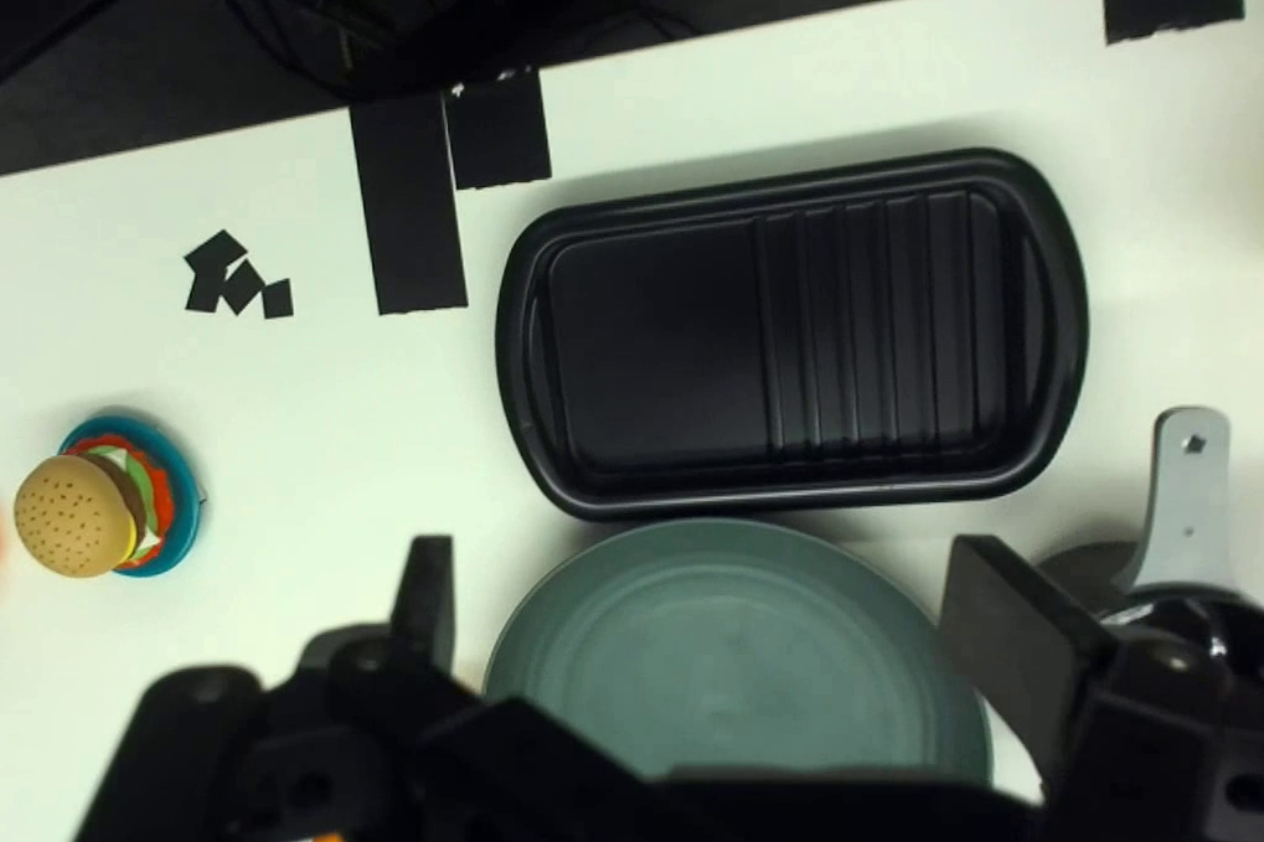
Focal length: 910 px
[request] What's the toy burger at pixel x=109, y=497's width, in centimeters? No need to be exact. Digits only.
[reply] 9
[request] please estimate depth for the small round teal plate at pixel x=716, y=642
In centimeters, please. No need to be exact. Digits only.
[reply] 48
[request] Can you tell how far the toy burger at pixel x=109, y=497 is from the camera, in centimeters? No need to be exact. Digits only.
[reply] 48
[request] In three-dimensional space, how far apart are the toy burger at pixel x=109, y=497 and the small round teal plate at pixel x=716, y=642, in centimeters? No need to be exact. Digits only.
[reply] 33
